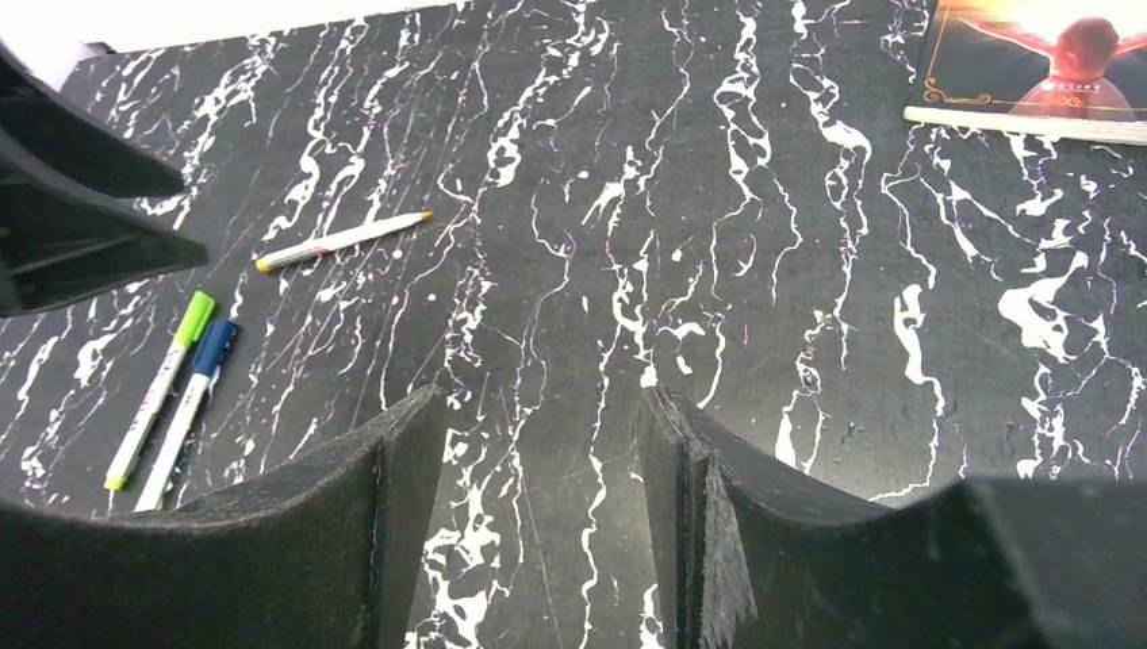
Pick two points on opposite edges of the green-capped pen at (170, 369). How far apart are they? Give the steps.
Actual span ≈ 14.0 cm
Endpoints: (111, 490), (207, 295)
Apparent span = sqrt((207 - 111)^2 + (490 - 295)^2) = 217 px
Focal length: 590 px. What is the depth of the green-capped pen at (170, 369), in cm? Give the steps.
Depth = focal length * actual span / apparent span = 590 * 14.0 / 217 = 38.1 cm
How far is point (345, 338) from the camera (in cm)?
37.8
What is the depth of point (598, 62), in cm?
42.3
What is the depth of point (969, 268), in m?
0.289
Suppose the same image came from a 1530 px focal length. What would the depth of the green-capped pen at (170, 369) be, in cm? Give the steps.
Depth = focal length * actual span / apparent span = 1530 * 14.0 / 217 = 98.7 cm
